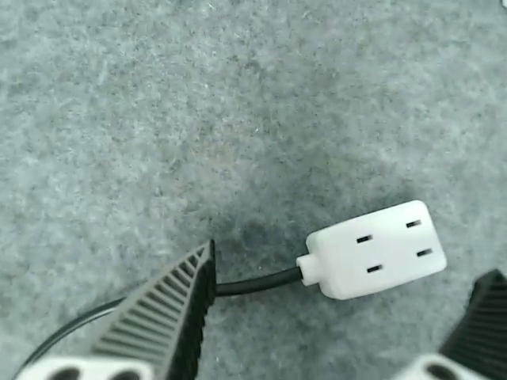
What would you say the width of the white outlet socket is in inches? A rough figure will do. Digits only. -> 1
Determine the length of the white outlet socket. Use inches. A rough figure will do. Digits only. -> 2
